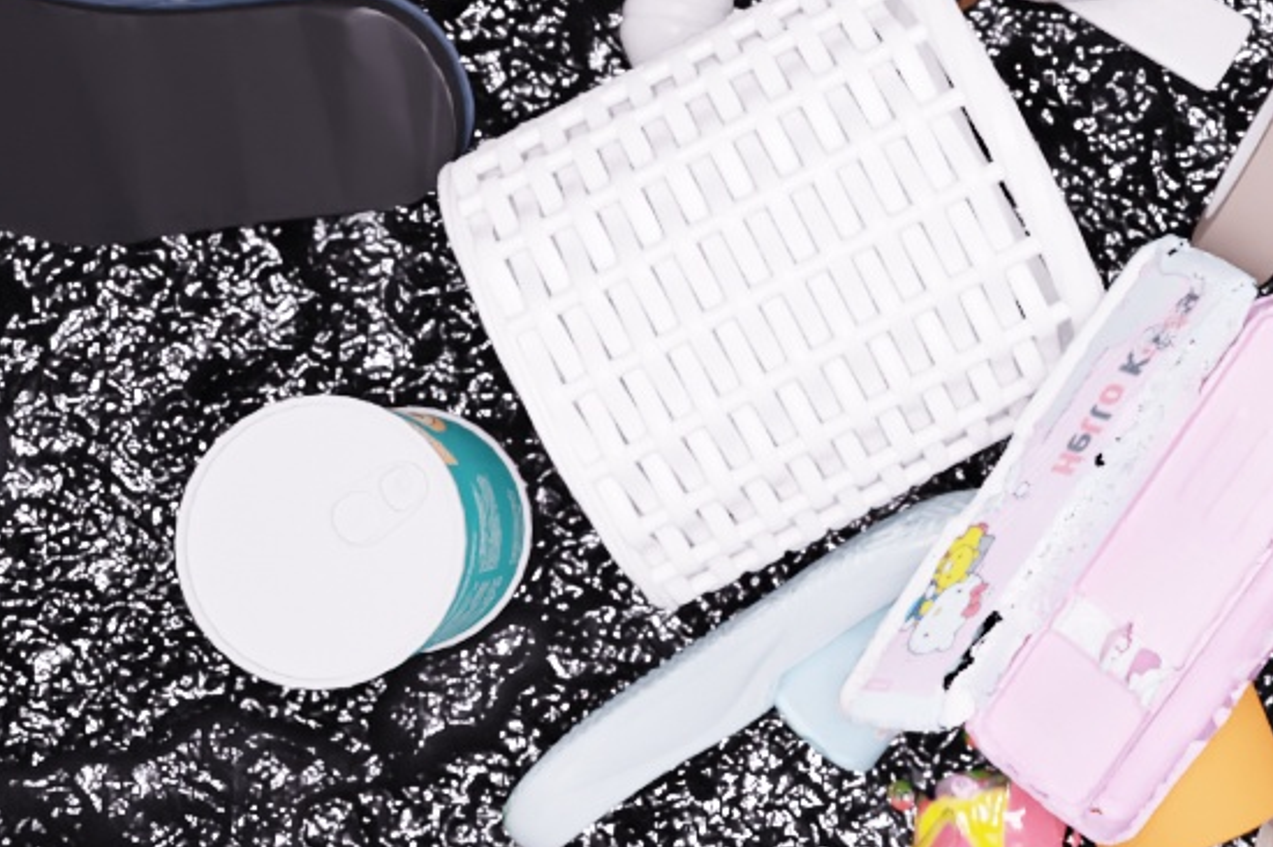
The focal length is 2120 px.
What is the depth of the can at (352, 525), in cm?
79.6
